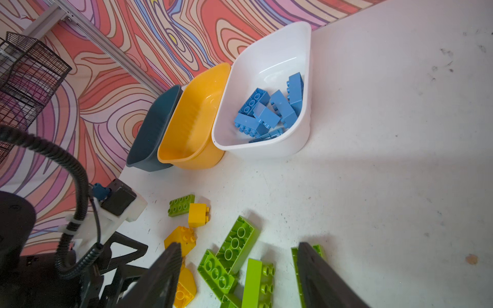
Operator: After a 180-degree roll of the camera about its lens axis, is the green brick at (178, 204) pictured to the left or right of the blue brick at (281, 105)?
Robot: right
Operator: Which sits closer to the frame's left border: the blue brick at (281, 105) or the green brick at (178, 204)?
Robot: the green brick
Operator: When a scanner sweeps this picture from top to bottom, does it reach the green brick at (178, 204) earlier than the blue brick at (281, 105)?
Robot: no
